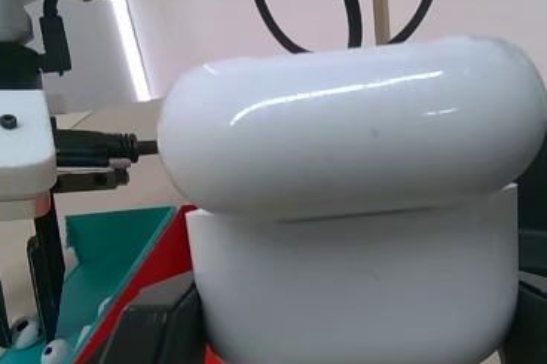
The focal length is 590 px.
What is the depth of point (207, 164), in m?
0.070
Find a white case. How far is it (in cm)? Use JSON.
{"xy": [355, 211], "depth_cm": 7.6}
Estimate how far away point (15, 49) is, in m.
0.240
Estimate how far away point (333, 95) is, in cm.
6.8
